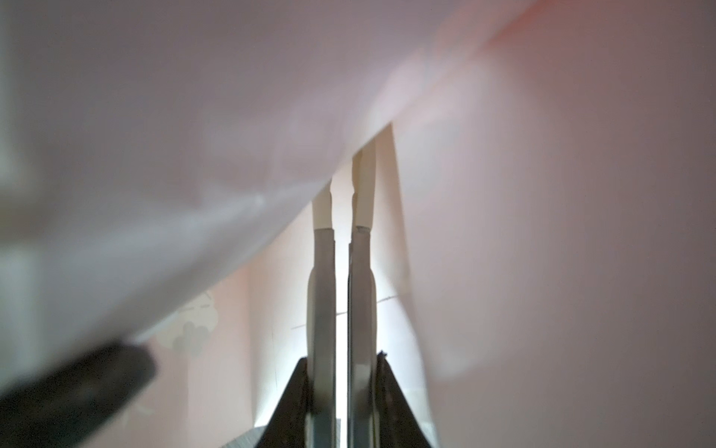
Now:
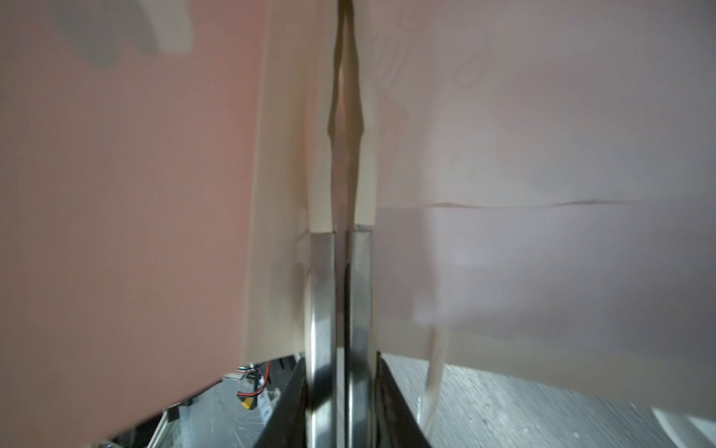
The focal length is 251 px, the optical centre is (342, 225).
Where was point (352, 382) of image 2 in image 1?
moved
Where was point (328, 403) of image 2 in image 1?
moved
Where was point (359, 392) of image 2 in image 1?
moved
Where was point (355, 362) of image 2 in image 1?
moved
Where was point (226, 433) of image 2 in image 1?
out of view
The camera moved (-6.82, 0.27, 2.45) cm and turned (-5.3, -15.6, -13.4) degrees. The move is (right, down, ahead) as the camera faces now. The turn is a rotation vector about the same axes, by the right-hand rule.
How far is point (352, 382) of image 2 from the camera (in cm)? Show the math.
Match in image 1: it moved, so can't triangulate
Depth ≈ 7.4 cm
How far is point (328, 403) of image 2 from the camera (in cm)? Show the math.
Match in image 1: it moved, so can't triangulate
Depth ≈ 7.2 cm
